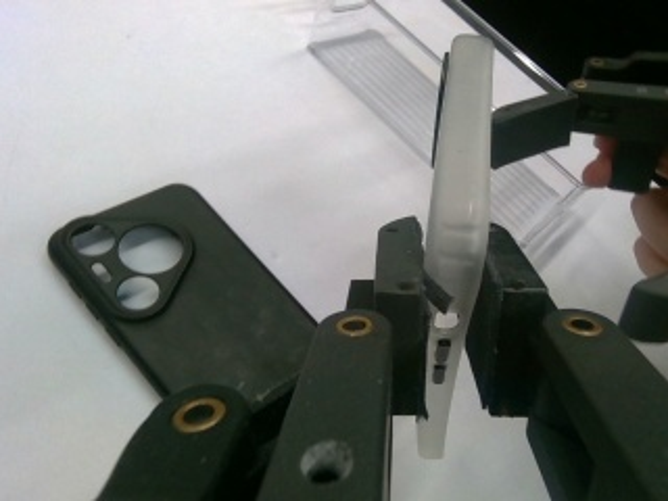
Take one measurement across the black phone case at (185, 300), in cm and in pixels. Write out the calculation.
True size ~ 7.6 cm
Endpoints: (126, 352), (247, 246)
Apparent size = sqrt((247 - 126)**2 + (352 - 246)**2) = 161 px
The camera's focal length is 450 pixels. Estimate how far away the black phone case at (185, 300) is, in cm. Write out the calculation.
Distance from the camera = focal length * true size / apparent size = 450 * 7.6 / 161 = 21.2 cm
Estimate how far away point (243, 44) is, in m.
0.357
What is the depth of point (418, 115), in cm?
38.9
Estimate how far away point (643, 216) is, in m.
0.218
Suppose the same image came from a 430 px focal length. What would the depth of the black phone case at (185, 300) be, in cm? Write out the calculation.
Distance from the camera = focal length * true size / apparent size = 430 * 7.6 / 161 = 20.3 cm
